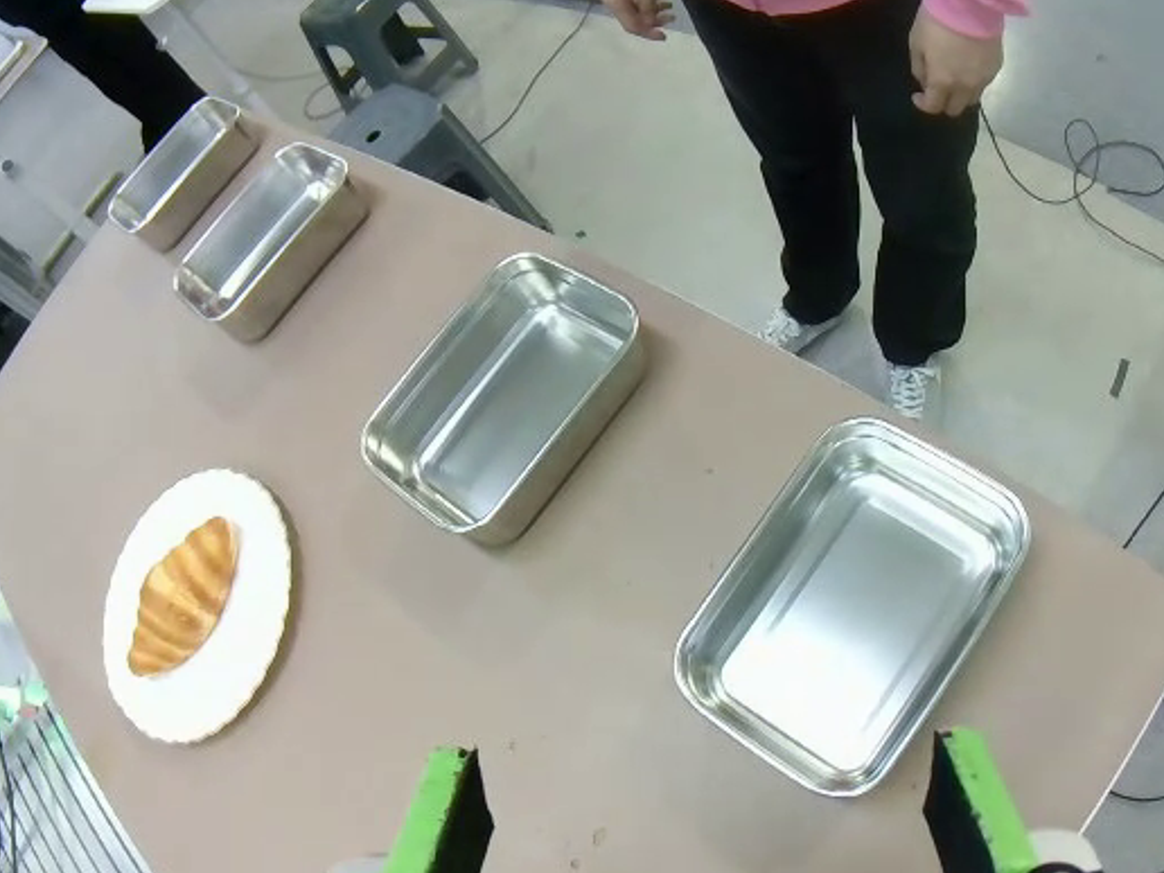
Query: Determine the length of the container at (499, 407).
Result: 0.192 m
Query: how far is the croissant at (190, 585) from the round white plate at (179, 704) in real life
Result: 0.095 m
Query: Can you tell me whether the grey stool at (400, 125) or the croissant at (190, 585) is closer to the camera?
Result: the croissant
